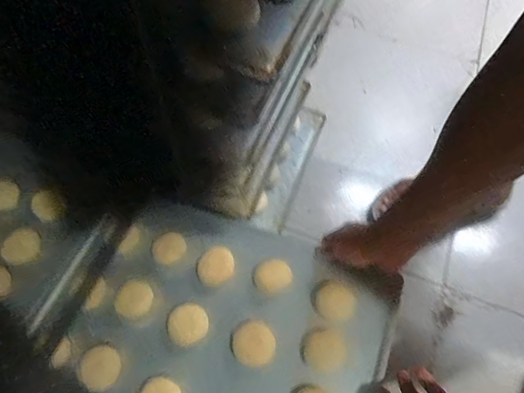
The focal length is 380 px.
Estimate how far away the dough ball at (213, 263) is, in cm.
55.3
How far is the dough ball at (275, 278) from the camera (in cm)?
54.5
